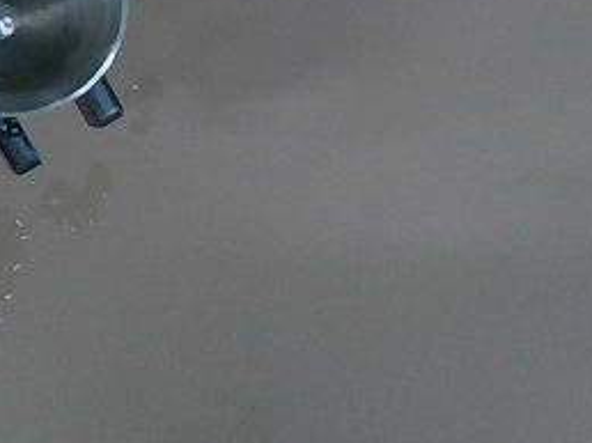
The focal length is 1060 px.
The camera sees the spot at pixel (478,191) at a depth of 43 cm.
A straight line from the spot at pixel (292,51) to the spot at pixel (88,299) would be 13 cm long.
The direct distance between the spot at pixel (343,74) and the spot at pixel (478,191) works out to 7 cm.
